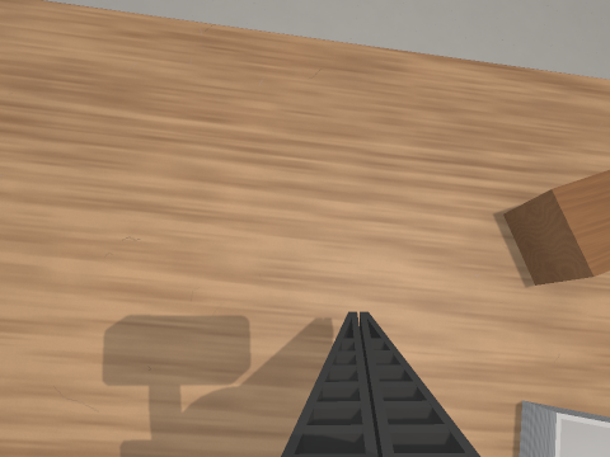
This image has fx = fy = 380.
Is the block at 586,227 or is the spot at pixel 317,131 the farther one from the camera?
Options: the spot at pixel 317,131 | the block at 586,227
the spot at pixel 317,131
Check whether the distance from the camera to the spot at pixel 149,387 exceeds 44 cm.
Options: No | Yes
No
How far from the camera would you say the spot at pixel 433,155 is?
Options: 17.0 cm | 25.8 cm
25.8 cm
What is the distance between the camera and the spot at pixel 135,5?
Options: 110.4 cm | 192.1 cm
110.4 cm
